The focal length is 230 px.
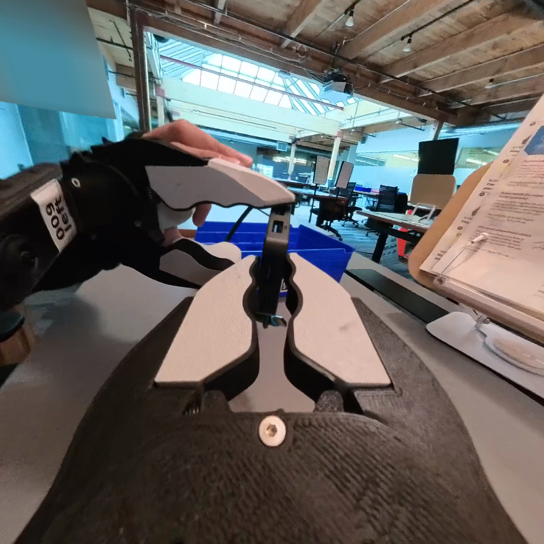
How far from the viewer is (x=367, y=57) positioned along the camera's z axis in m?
4.746

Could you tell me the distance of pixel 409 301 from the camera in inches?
20.07

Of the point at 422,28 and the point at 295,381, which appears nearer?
the point at 295,381

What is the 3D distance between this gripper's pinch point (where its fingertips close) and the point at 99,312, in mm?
329

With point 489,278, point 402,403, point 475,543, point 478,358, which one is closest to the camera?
point 475,543

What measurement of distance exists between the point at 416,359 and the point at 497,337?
1.646 feet

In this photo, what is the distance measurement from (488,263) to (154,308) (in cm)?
49.8

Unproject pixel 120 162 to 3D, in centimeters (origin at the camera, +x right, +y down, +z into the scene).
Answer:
(-9.3, -6.7, 14.0)

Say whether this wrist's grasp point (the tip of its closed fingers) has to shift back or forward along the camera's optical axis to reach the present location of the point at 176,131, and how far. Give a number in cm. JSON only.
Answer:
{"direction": "forward", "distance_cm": 2.7}

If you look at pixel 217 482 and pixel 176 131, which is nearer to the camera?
pixel 217 482

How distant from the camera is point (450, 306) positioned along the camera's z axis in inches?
20.26

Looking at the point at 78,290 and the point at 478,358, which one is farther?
the point at 78,290

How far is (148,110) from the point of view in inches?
166.57

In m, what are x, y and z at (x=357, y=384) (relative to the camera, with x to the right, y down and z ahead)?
(0.024, 0.031, 0.063)

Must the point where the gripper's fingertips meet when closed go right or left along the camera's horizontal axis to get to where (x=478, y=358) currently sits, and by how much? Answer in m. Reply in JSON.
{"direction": "right", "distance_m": 0.314}

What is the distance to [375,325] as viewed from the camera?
0.267 ft

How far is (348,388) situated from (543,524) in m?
0.273

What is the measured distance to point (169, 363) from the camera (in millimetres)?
68

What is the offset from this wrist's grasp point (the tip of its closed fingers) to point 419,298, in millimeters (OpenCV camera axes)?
(343, 70, 387)

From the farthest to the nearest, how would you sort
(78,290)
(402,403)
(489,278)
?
1. (78,290)
2. (489,278)
3. (402,403)

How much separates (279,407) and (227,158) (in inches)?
9.40

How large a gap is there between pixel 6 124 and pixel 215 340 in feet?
18.665

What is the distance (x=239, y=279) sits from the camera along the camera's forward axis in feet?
0.344

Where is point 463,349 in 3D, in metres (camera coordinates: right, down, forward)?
(0.305, 0.124, 0.363)

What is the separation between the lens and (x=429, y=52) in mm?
4163

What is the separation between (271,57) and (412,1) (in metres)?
2.410

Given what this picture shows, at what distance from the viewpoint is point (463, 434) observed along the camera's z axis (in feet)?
0.174
